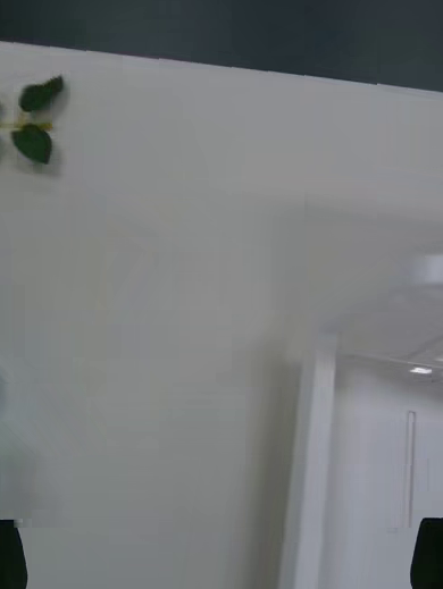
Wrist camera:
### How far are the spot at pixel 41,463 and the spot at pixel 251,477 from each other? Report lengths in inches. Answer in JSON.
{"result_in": 5.4}

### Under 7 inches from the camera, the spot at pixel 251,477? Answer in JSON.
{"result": false}

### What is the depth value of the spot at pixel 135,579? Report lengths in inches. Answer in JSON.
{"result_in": 10.4}

